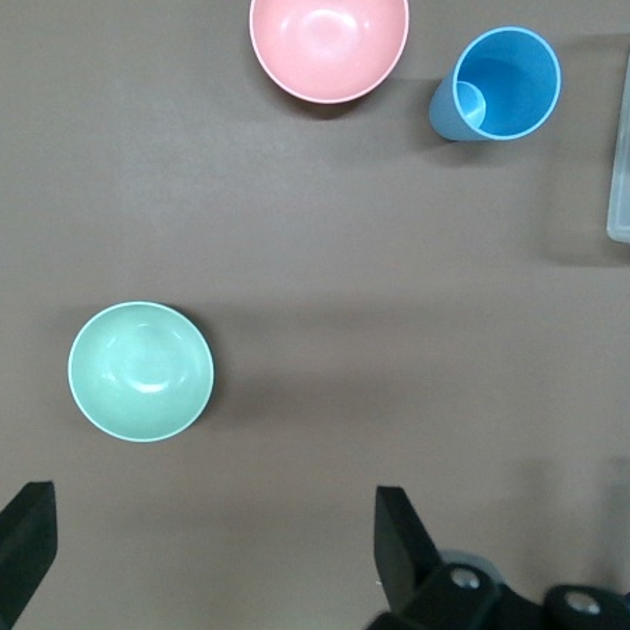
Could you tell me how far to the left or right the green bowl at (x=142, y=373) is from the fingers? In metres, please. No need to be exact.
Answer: 0.10 left
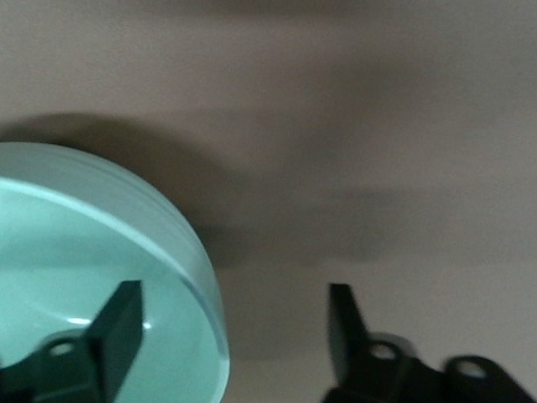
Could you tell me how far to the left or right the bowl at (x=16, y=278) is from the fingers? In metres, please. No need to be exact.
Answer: 0.09 left
